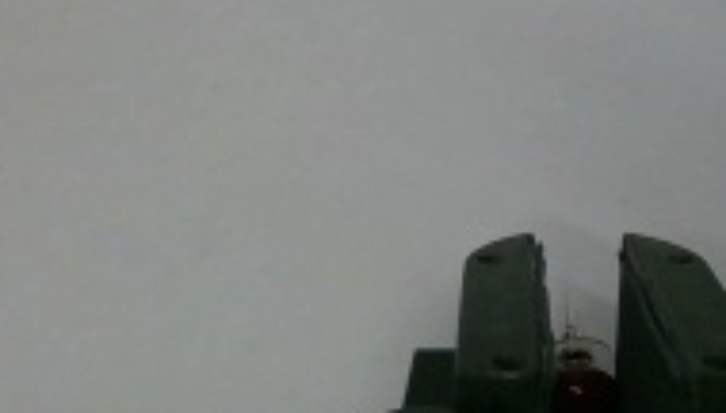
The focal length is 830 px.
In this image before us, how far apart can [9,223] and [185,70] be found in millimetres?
37

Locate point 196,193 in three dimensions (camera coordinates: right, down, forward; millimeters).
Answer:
(-25, -2, 137)

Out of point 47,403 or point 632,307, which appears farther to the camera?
point 47,403

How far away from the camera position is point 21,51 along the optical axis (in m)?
0.16

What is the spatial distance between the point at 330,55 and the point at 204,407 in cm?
6.1

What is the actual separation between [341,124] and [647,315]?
0.07 metres

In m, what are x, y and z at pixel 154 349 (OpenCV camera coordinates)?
(-0.029, 0.021, 0.125)

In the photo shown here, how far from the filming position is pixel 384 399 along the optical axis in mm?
115

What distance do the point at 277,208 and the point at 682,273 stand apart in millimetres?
67

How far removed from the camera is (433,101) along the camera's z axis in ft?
0.45

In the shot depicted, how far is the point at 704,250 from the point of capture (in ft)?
0.38

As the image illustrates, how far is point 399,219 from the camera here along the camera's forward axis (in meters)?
0.13

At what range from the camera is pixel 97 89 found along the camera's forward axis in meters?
0.15

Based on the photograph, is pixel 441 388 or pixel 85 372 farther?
pixel 85 372

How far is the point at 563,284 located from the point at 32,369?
0.257 feet

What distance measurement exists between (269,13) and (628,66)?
6.3 centimetres

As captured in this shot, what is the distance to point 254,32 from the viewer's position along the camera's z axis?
15.0 cm

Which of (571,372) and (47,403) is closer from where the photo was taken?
(571,372)

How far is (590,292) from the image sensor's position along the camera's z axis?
9.7cm

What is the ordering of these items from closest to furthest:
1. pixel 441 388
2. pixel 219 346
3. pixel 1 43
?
pixel 441 388, pixel 219 346, pixel 1 43

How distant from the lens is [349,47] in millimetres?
144

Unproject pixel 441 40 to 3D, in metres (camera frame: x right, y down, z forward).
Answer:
(0.014, -0.028, 0.142)

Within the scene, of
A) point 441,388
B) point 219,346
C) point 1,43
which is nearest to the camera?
point 441,388
